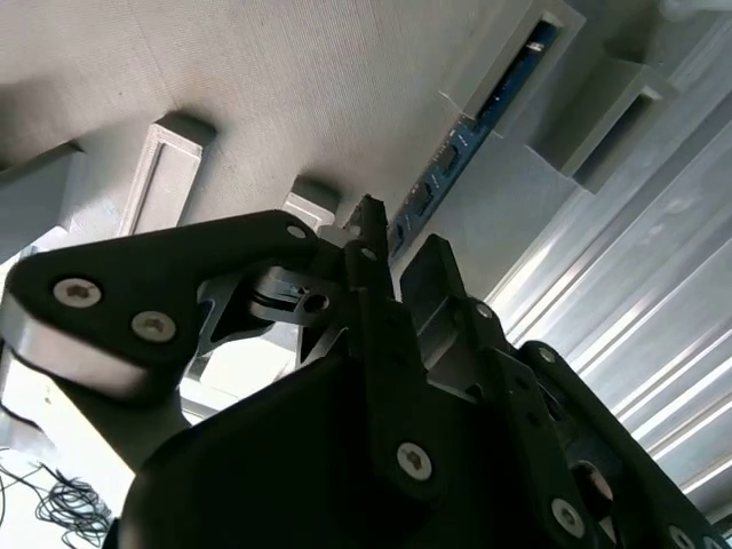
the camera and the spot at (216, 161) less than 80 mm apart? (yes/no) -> No.
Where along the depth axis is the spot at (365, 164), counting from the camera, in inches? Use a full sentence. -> The spot at (365, 164) is at a depth of 6.2 in.
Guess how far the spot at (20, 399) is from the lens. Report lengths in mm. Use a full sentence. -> Looking through the camera, the spot at (20, 399) is about 68 mm away.
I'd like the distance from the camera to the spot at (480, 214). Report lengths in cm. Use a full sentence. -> The camera is separated from the spot at (480, 214) by 16.9 cm.
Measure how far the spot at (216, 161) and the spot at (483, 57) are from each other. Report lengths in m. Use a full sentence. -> As the crow flies, the spot at (216, 161) to the spot at (483, 57) is 0.093 m.
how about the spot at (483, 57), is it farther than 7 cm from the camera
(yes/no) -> Yes.
